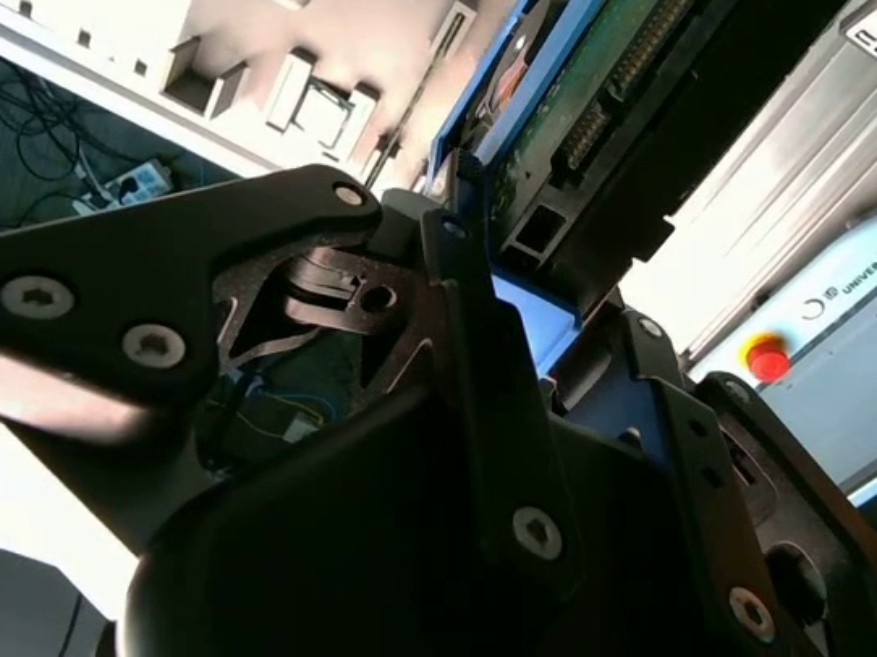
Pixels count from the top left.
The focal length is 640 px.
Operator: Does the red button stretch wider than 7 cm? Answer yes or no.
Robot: no
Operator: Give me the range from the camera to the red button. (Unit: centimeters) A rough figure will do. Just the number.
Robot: 48
